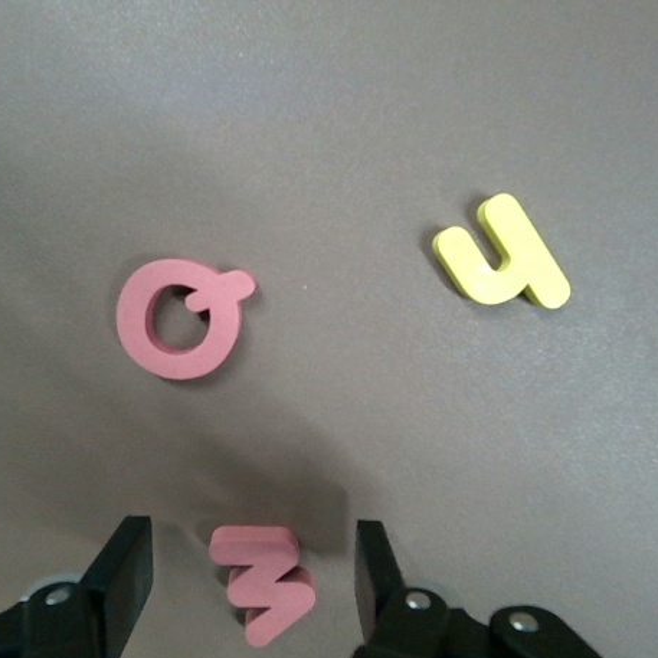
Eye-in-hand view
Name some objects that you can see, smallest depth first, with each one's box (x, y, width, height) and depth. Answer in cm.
- yellow foam letter: [432, 193, 138, 117], 14.4 cm
- pink foam letter: [117, 259, 139, 121], 14.7 cm
- pink foam letter: [209, 526, 106, 120], 15.9 cm

